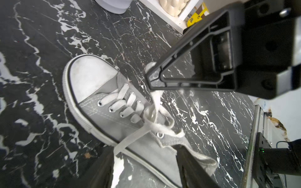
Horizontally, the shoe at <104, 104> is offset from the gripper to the left.
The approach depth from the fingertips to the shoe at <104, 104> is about 2.0 inches.
